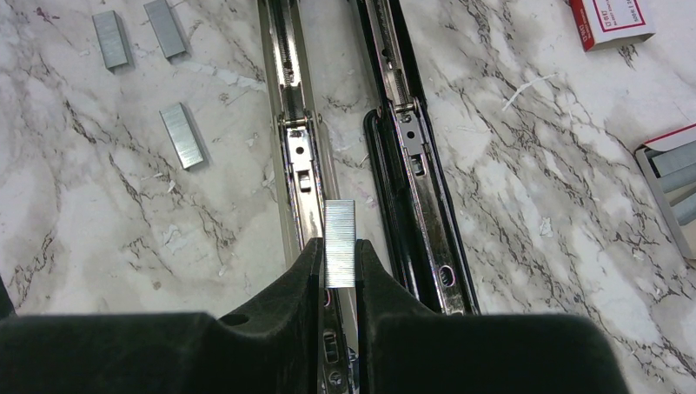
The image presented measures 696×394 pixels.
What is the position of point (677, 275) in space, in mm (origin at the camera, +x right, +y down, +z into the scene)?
(188, 45, 208)

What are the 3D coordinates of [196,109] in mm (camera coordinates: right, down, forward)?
(-86, -50, 216)

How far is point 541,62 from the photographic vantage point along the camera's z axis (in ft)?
0.735

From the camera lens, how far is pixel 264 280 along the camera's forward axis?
20.3cm

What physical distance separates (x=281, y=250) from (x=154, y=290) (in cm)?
7.0

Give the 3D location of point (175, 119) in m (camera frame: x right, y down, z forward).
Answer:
(-0.094, -0.042, 0.207)

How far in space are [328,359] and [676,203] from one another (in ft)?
0.694

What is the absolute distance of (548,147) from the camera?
0.711 feet

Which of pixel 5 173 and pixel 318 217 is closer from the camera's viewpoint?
pixel 318 217

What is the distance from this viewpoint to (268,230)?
20.7 centimetres

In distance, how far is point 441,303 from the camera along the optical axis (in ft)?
0.575

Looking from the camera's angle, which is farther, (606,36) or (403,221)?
(606,36)

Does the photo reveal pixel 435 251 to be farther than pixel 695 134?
No

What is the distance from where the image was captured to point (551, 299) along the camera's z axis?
0.671 feet

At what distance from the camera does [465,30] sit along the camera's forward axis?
0.741ft

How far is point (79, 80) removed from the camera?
21.7 centimetres

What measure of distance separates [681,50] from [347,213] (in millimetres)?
240

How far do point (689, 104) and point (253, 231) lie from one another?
27.1 cm

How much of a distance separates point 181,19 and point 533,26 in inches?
8.35

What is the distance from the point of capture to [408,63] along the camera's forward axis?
0.194 metres

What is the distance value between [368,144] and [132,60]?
0.145 metres
